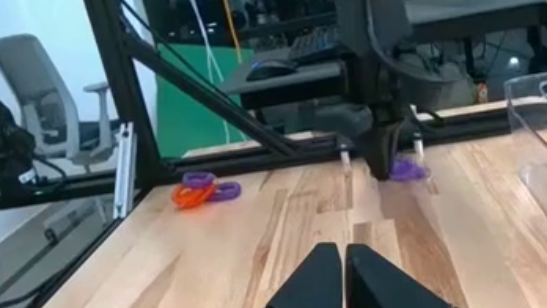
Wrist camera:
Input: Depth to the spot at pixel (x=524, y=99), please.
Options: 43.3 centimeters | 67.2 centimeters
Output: 67.2 centimeters
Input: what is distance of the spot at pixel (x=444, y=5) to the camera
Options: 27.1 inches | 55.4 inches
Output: 55.4 inches
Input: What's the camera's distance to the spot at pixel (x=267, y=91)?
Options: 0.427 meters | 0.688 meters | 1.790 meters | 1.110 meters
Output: 1.110 meters
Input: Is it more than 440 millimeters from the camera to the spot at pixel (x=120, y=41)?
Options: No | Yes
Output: Yes
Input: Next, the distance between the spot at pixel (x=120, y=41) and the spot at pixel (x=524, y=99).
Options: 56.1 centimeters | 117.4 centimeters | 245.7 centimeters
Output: 56.1 centimeters
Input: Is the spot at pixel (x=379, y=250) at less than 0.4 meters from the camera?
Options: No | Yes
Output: No
